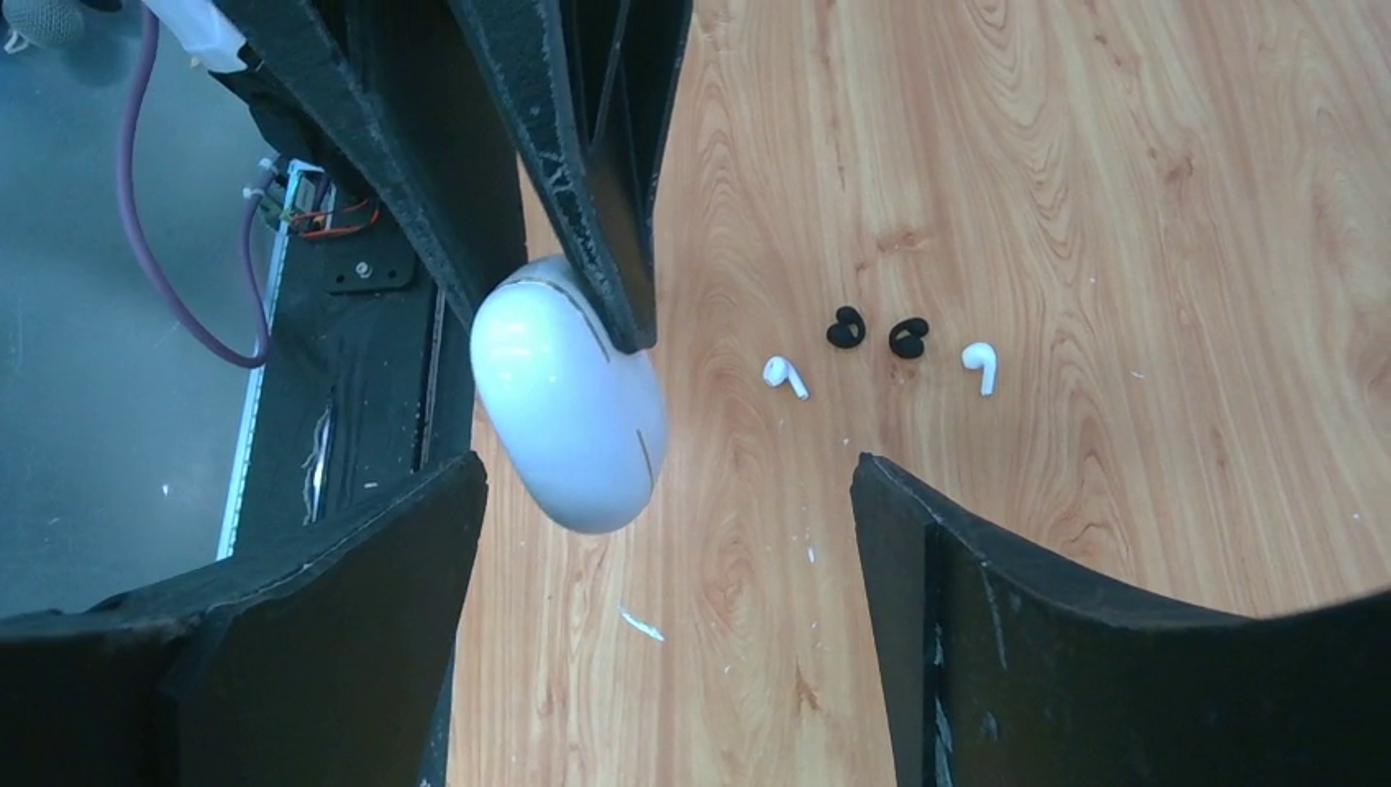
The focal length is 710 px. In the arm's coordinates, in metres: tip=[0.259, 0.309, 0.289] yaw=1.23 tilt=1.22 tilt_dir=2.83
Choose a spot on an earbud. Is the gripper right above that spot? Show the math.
Earbud: pixel (906, 336)
Going straight down, the gripper lands at: (660, 474)
Gap right in the picture: about 0.114 m
Gap up in the picture: about 0.141 m
Picture right, in the arm's axes = (cos(yaw), sin(yaw)) = (cos(1.23), sin(1.23)) = (0.334, 0.942)
Picture up, in the arm's axes = (-sin(yaw), cos(yaw)) = (-0.942, 0.334)
Move = gap right * picture right + gap up * picture up = 0.114 * (0.334, 0.942) + 0.141 * (-0.942, 0.334) = (-0.095, 0.154) m
Target = tip + move = (0.259, 0.309) + (-0.095, 0.154) = (0.164, 0.463) m
Distance to move = sqrt((-0.095)^2 + 0.154^2) = 0.181 m
Lined up (within 0.02 m)? 0.181 >= 0.02, so no
